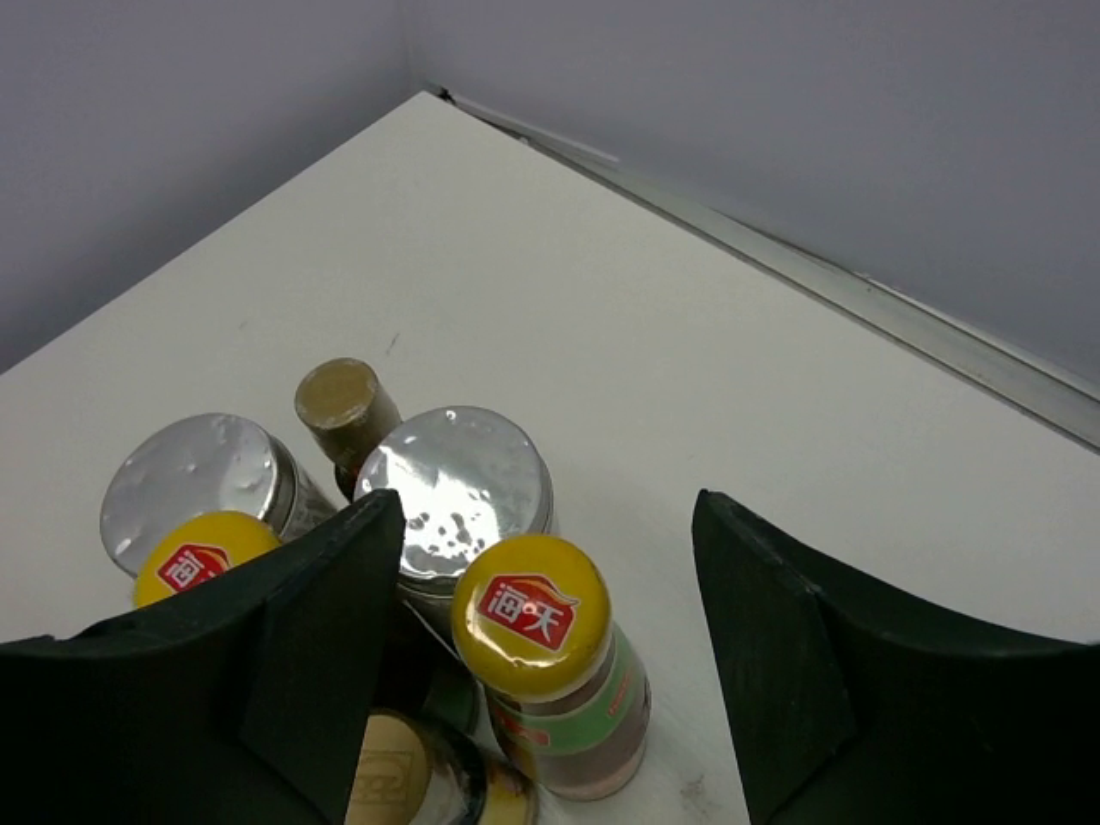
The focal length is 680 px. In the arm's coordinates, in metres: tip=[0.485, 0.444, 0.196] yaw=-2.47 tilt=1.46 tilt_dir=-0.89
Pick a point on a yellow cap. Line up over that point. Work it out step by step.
Yellow cap: at (530, 616)
Spot straight below the gripper: (584, 689)
Error right in the image: about -0.002 m
Error up in the image: about -0.025 m, after correcting for the viewing angle (in raw pixels, the point is above the landing spot)
Image right, in the arm's axes = (cos(yaw), sin(yaw)) = (cos(-2.47), sin(-2.47)) = (-0.783, -0.622)
Image up, in the arm's axes = (-sin(yaw), cos(yaw)) = (0.622, -0.783)
Move = error right * image right + error up * image up = -0.002 * (-0.783, -0.622) + (-0.025) * (0.622, -0.783) = (-0.014, 0.021) m
New position = tip + move = (0.485, 0.444) + (-0.014, 0.021) = (0.471, 0.465) m
Distance to move = sqrt((-0.014)^2 + 0.021^2) = 0.025 m
Lined up already (within 0.02 m)? 0.025 >= 0.02, so no
